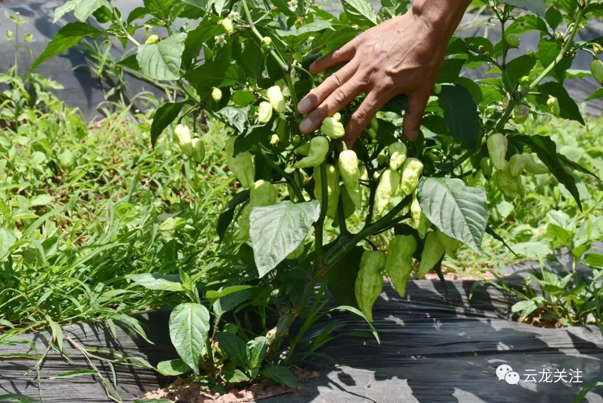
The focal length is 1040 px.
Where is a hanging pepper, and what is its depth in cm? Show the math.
Location: (369, 281)
Endpoints: (367, 319), (374, 250)
Apparent span = √((374 - 367)² + (319 - 250)²) = 69 px
True span ≈ 7.6 cm
Depth = focal length × true span / apparent span = 1040 × 7.6 / 69 = 114.6 cm
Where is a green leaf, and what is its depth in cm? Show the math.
Location: (280, 231)
Endpoints: (254, 258), (315, 199)
Apparent span = √((315 - 254)² + (258 - 199)²) = 85 px
True span ≈ 8.1 cm
Depth = focal length × true span / apparent span = 1040 × 8.1 / 85 = 99.1 cm
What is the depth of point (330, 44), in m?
1.113
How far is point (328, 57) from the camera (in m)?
1.091
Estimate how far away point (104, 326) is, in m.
1.165
